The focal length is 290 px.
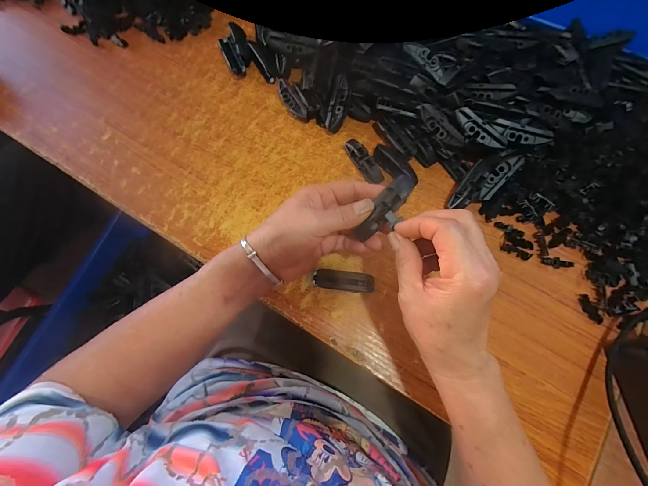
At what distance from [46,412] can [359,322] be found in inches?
10.93

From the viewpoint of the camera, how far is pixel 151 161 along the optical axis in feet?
1.33

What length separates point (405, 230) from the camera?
0.24 metres

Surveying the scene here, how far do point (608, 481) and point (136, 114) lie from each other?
0.71 metres

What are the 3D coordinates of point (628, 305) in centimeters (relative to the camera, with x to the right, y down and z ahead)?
(34.9, 7.1, 33.5)

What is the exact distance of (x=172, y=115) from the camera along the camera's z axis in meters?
0.42

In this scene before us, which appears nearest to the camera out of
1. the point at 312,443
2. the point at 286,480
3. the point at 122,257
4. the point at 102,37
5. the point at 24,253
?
the point at 286,480

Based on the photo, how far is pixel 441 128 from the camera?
357mm

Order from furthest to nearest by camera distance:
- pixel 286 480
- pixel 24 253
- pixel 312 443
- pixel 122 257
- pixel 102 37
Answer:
pixel 122 257, pixel 24 253, pixel 102 37, pixel 312 443, pixel 286 480

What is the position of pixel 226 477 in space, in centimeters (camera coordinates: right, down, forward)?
(-6.4, 15.3, 19.0)

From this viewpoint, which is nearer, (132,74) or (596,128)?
(596,128)

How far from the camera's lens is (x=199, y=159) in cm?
40.7

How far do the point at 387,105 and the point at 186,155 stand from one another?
0.28 m

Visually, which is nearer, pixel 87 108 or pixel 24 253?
pixel 87 108

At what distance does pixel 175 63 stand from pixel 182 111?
93mm

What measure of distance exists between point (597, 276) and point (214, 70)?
1.917ft

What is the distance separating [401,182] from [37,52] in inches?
24.14

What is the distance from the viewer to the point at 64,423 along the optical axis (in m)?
0.20

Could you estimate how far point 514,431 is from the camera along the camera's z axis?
0.709 ft

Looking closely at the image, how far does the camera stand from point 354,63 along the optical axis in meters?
0.39

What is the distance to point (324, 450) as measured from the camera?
24.0cm

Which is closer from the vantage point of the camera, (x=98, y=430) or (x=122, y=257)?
(x=98, y=430)

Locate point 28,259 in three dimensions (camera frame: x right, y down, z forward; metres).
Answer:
(-0.574, 0.031, 0.567)
